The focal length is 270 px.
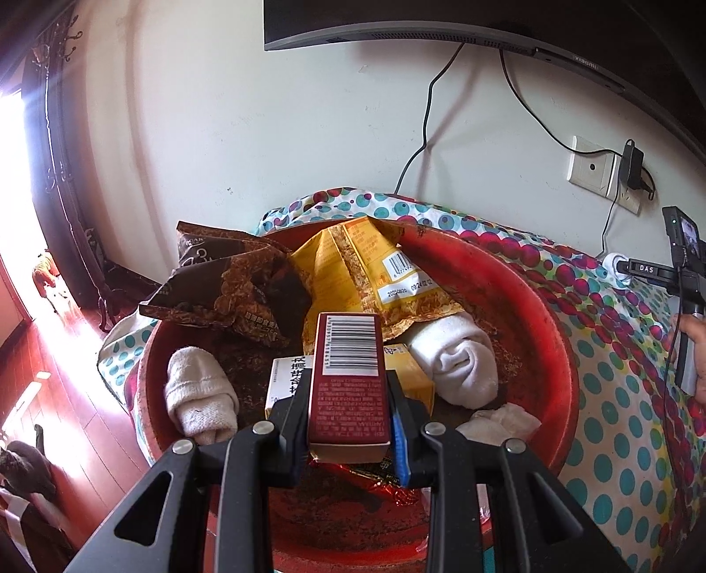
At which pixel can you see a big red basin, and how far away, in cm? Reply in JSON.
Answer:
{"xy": [547, 334], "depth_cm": 17.7}

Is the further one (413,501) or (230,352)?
(230,352)

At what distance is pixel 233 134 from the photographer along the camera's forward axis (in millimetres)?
517

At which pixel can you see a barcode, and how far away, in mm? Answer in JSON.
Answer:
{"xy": [351, 346], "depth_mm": 113}

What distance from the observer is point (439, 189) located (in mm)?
434

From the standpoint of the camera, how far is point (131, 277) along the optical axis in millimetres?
1320

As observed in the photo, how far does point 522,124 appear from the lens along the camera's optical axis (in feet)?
0.970

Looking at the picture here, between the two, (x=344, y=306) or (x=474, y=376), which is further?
(x=344, y=306)

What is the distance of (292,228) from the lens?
29.8cm

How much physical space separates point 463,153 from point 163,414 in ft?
1.670

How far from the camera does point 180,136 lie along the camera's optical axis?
0.572 metres

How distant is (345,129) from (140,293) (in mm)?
1421

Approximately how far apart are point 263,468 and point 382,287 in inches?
5.95

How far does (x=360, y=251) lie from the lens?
0.681 ft

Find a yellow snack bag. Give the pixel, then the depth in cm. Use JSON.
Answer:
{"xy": [366, 269], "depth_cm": 20.5}

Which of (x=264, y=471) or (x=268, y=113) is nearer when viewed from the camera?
(x=264, y=471)

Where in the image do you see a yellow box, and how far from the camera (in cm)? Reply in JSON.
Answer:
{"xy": [410, 375], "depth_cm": 14.3}

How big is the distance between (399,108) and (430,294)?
0.376 meters

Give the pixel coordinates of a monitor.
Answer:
(441, 26)

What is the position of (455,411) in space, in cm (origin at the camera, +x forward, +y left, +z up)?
(16.3, -7.2, -7.2)

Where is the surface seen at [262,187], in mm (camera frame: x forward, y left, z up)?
(583, 204, 279)

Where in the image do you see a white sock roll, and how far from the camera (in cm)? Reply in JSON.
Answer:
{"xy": [459, 361], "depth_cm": 15.0}

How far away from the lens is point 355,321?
122 millimetres
